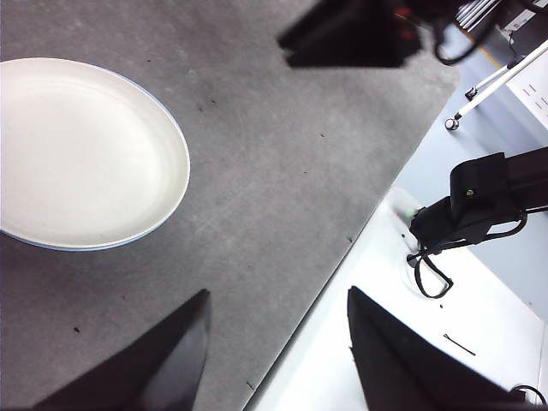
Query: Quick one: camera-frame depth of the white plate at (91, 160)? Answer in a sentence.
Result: The distance between the lens and the white plate at (91, 160) is 36.3 centimeters.
